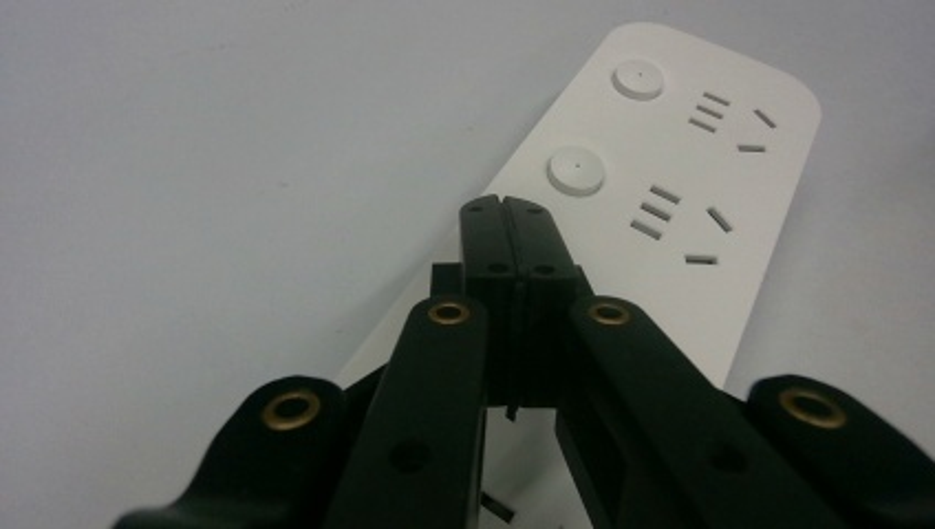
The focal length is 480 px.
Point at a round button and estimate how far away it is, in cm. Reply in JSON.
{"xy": [638, 76], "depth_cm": 14.0}
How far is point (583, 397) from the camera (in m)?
0.07
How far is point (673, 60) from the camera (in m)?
0.15
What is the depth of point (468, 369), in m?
0.06
